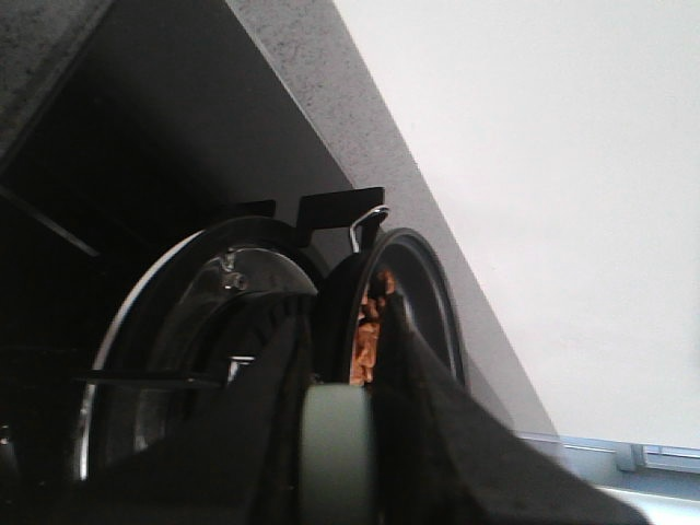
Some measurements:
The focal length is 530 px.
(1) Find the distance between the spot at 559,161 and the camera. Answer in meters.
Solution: 0.449
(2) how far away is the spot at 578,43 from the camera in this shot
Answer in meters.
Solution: 0.353
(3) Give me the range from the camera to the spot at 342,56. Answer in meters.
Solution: 0.375
